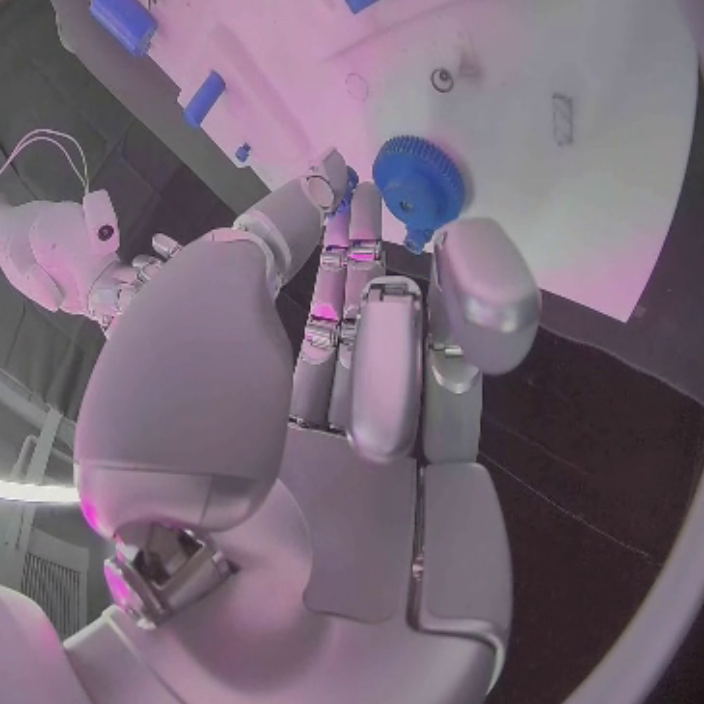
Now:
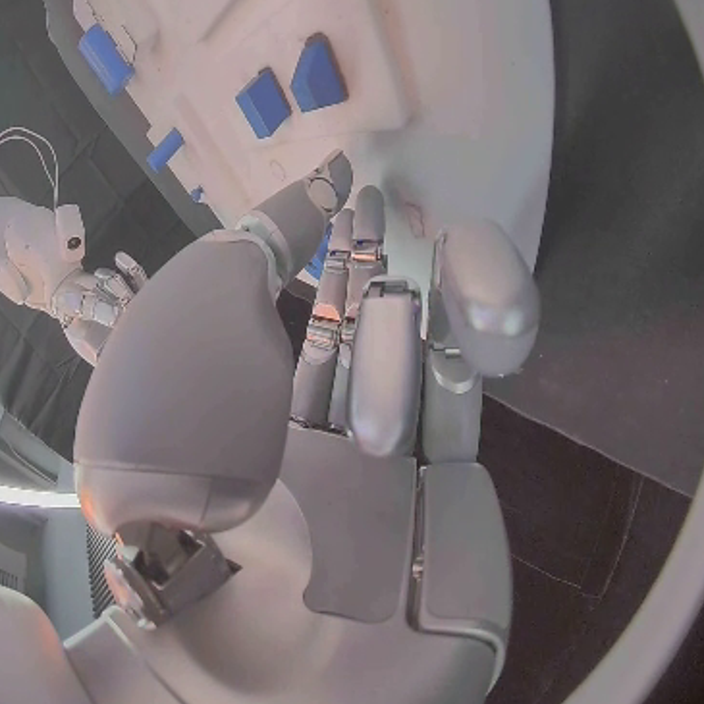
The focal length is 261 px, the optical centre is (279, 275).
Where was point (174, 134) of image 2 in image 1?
[212, 78]
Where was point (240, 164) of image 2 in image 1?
[302, 95]
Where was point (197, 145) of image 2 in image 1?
[242, 85]
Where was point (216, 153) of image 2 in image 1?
[270, 88]
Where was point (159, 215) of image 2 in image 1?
[197, 200]
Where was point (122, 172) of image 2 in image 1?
[155, 164]
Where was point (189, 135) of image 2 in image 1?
[232, 75]
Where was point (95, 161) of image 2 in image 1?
[126, 157]
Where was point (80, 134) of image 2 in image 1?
[107, 133]
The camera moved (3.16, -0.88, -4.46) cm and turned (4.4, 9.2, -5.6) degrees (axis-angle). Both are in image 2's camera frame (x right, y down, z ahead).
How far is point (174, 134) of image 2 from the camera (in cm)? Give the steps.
In image 1: (212, 78)
Lens distortion: too large to triangulate
Estimated depth: about 22.5 cm
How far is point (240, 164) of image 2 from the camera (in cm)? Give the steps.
In image 1: (302, 95)
Lens distortion: too large to triangulate
Estimated depth: about 21.4 cm
